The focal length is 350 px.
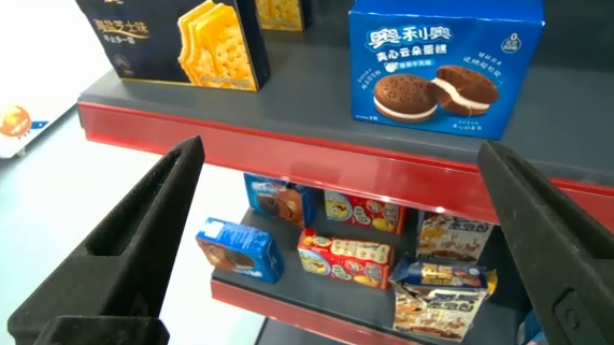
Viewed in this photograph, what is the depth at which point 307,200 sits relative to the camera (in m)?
0.68

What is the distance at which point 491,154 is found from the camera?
11.6 centimetres

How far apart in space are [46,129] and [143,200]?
2.39m

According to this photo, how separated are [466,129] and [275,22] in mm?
256

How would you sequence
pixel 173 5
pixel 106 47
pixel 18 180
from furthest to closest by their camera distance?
pixel 18 180, pixel 106 47, pixel 173 5

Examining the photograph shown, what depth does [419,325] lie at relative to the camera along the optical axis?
528 millimetres

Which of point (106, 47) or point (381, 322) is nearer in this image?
point (106, 47)

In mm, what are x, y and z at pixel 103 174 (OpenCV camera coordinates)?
(-988, 10, 1712)

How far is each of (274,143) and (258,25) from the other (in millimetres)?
111

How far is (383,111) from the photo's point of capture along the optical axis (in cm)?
27.1

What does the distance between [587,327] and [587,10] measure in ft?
1.36

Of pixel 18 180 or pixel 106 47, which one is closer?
pixel 106 47

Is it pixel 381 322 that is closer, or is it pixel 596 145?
pixel 596 145

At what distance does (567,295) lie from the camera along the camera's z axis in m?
0.08

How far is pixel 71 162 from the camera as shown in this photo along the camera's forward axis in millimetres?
1792

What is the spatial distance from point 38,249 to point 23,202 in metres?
0.33

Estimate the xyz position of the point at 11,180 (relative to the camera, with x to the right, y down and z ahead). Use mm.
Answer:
(-1485, 37, 1765)

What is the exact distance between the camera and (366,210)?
667mm

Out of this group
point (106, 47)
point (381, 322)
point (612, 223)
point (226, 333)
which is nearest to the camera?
point (612, 223)

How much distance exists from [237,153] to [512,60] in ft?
0.75

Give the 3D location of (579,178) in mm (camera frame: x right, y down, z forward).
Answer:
(183, 4, 230)

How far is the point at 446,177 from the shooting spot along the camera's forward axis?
259mm

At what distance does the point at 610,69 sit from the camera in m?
0.29
